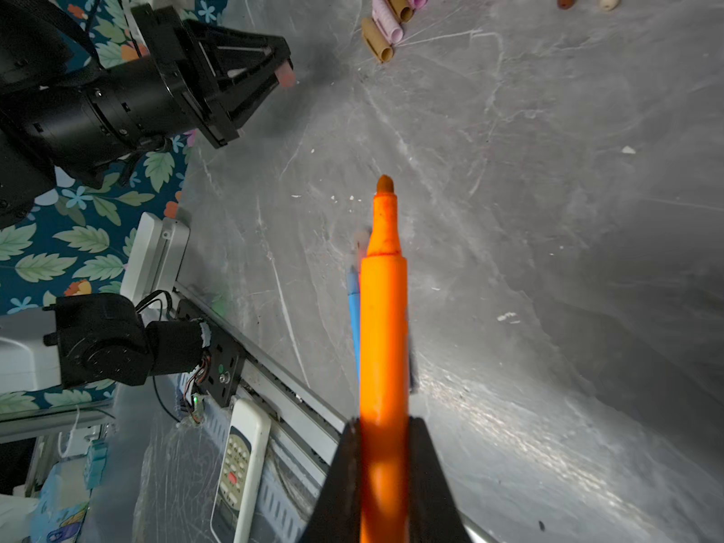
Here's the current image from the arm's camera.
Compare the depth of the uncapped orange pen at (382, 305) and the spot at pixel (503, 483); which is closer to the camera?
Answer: uncapped orange pen at (382, 305)
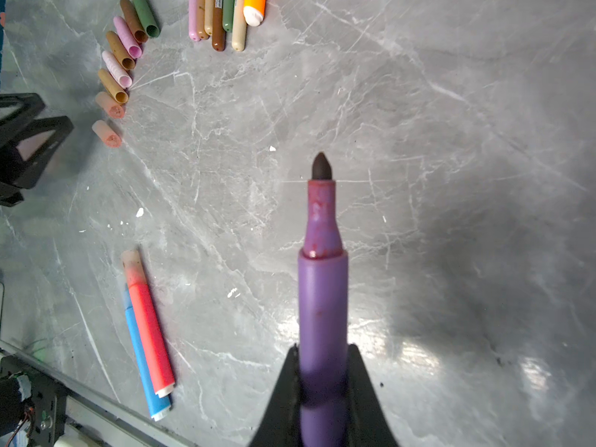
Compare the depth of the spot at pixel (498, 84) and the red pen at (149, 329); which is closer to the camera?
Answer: spot at pixel (498, 84)
